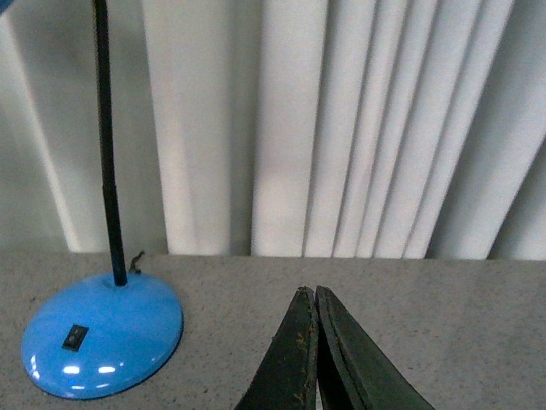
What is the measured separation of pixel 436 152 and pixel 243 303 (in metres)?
0.243

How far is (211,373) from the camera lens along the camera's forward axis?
0.333 m

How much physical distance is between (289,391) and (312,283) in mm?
373

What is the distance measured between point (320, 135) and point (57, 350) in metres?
0.292

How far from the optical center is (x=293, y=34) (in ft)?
1.058

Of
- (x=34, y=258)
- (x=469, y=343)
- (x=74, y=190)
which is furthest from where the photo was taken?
(x=34, y=258)

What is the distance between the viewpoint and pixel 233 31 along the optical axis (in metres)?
0.349

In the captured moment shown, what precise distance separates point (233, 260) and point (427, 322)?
0.214 m

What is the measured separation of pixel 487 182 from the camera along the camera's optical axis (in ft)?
1.418

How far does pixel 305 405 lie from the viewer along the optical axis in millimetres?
62

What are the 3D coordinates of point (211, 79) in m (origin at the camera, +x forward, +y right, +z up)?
(0.355, -0.055, 0.111)

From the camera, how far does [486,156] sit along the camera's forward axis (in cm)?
42.1

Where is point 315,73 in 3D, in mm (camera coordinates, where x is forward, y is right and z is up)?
(339, 36, 111)

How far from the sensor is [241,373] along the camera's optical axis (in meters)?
0.334

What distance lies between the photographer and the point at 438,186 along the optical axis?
41.8cm

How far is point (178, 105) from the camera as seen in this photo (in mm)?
359

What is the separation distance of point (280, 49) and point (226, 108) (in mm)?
76

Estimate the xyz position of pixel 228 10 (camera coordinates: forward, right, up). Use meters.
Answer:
(0.336, -0.038, 0.164)

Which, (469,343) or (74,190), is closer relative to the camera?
(469,343)

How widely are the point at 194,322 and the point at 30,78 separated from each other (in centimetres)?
26.0

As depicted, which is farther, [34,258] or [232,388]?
[34,258]

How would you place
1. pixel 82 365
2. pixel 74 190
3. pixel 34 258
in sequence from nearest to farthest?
pixel 82 365 → pixel 74 190 → pixel 34 258
